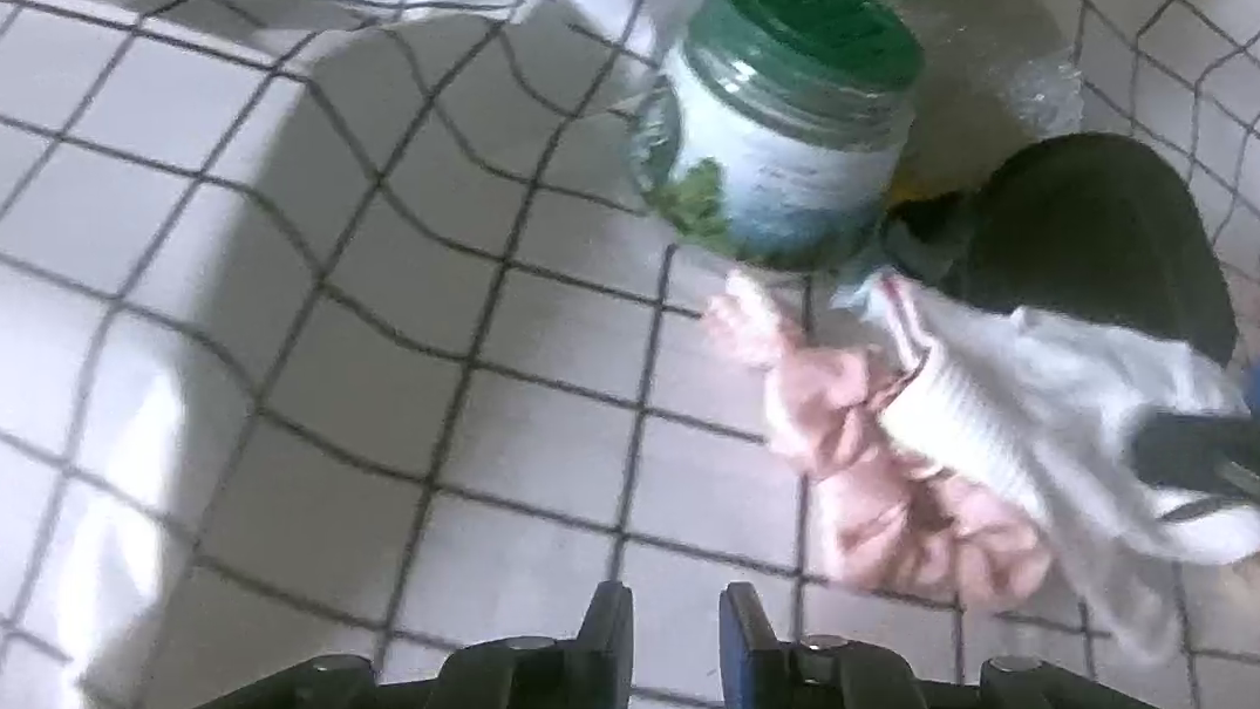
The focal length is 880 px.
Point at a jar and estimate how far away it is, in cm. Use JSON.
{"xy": [780, 121], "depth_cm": 22.8}
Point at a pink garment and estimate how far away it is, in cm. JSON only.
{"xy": [887, 502], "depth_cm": 22.5}
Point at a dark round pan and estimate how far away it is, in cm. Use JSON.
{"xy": [1103, 238], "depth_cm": 28.3}
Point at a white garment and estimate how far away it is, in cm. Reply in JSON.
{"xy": [1043, 416], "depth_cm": 22.7}
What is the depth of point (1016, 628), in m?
0.224
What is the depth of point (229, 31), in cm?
20.9
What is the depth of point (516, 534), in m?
0.202
